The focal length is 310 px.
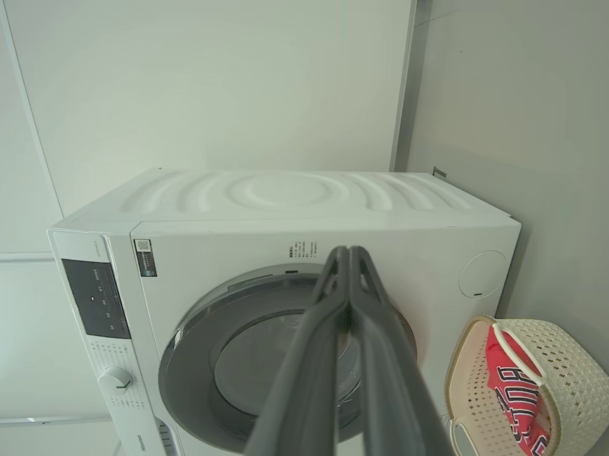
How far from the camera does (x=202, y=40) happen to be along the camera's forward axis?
0.90m

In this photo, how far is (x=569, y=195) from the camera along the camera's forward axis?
0.47 metres

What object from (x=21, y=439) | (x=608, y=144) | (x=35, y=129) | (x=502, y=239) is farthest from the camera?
(x=21, y=439)

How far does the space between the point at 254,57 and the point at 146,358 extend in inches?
31.67

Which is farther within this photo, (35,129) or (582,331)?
(35,129)

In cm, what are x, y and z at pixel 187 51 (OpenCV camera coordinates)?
(-31.4, -47.7, 90.4)

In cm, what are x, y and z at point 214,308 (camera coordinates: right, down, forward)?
(-14.1, 12.5, 49.6)

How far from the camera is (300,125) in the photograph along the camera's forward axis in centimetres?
100.3

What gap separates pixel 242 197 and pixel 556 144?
1.896ft

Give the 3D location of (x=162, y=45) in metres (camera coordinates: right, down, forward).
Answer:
(-0.377, -0.485, 0.895)

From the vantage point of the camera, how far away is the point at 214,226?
50.7 centimetres

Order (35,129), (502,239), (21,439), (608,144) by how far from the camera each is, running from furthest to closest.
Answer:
(21,439), (35,129), (502,239), (608,144)

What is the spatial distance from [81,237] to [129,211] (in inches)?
3.98

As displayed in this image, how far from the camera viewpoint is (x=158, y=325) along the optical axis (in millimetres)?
533

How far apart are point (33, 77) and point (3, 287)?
2.215 feet

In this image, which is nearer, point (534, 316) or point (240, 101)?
point (534, 316)

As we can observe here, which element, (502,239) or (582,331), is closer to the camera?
(582,331)

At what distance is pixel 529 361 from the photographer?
407 mm

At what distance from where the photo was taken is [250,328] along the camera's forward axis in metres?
0.56

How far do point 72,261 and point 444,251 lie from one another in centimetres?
58.5

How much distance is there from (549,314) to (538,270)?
0.271 feet

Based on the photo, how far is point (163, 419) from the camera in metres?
0.61

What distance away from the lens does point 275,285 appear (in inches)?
18.93
